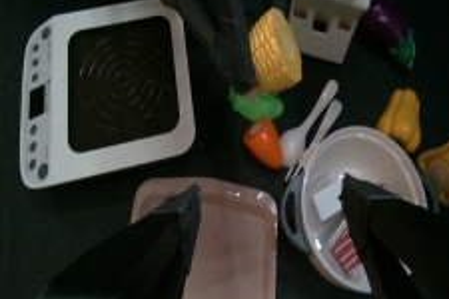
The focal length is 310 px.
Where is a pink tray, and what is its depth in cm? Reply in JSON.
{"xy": [200, 284], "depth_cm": 30.4}
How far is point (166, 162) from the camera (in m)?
0.334
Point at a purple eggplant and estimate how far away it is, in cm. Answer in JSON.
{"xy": [386, 30], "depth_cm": 37.4}
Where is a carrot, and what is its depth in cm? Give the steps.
Position in the image: (266, 142)
Edge pixels: (249, 149), (278, 141)
Apparent size = sqrt((278 - 249)**2 + (149 - 141)**2) = 30 px
Actual size ~ 3.1 cm
Depth = focal length * actual size / apparent size = 310 * 3.1 / 30 = 32.0 cm
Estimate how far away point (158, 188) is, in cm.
31.8
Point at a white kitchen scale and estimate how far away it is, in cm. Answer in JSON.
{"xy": [112, 84], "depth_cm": 32.9}
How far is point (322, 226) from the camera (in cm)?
30.0
